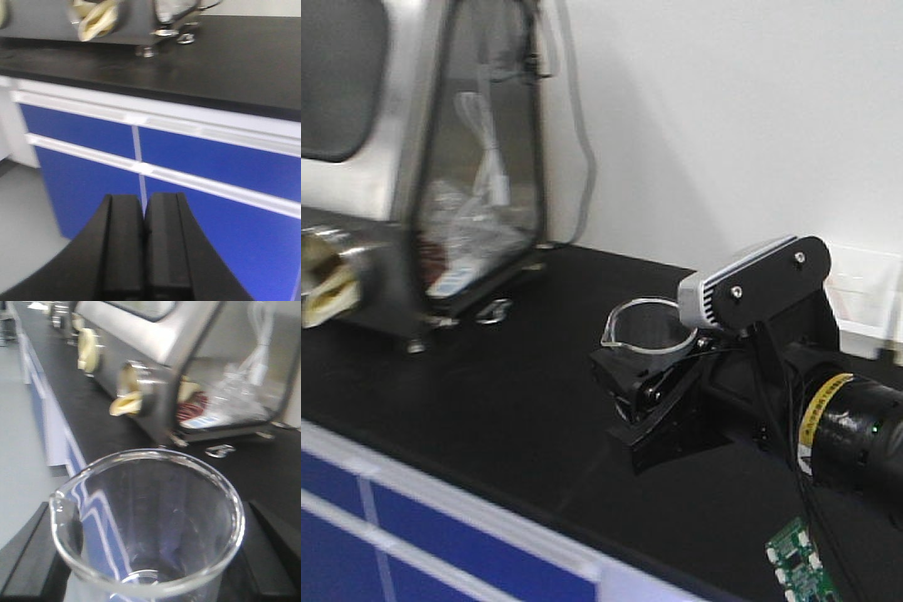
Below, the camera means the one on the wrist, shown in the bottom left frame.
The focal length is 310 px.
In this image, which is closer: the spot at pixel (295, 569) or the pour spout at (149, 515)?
The spot at pixel (295, 569).

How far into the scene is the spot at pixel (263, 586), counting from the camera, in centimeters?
Around 7.9 centimeters.

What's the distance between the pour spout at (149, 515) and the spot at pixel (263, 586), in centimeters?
Around 6.8 centimeters.

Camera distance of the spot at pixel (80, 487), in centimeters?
Around 12.0 centimeters.

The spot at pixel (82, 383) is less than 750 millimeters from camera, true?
No.

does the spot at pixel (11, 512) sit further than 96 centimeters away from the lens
Yes.

